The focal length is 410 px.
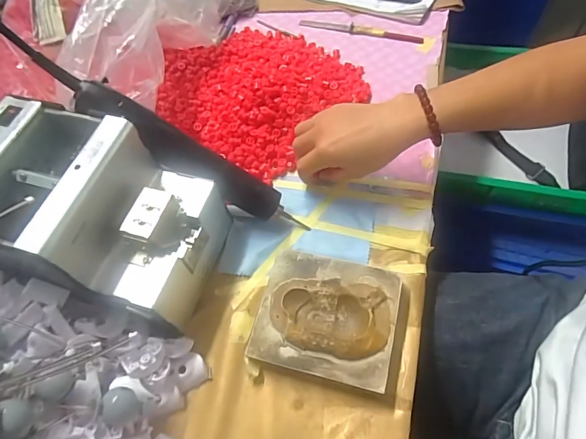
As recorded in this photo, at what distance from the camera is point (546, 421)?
33.1 cm

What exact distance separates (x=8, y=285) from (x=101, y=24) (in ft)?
0.870

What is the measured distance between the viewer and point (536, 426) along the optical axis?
34.1 cm

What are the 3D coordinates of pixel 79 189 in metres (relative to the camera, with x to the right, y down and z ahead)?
(-0.154, -0.022, 0.294)

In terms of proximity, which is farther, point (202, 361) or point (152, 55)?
point (152, 55)

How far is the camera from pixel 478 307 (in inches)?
15.92

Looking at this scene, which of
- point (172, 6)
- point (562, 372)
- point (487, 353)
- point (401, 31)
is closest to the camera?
point (562, 372)

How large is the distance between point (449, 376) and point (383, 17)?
49.0cm

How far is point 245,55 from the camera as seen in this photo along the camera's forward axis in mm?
527

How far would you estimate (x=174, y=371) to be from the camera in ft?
1.128

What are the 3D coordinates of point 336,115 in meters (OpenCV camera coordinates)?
(0.041, -0.098, 0.381)

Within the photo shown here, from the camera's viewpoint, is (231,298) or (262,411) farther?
(231,298)

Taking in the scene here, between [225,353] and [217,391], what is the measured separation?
31mm

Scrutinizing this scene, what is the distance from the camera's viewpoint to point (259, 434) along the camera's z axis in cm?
32.7

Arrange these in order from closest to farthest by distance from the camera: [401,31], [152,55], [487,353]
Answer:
[487,353] → [152,55] → [401,31]

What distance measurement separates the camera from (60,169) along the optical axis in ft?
1.208

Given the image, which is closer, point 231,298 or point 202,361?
point 202,361

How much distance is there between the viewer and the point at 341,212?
421mm

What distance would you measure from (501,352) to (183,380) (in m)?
0.293

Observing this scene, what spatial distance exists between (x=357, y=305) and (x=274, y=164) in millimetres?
192

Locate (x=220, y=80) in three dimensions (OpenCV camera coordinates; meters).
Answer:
(-0.090, -0.174, 0.508)

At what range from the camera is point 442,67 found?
1.723 ft

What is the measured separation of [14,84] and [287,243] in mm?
417
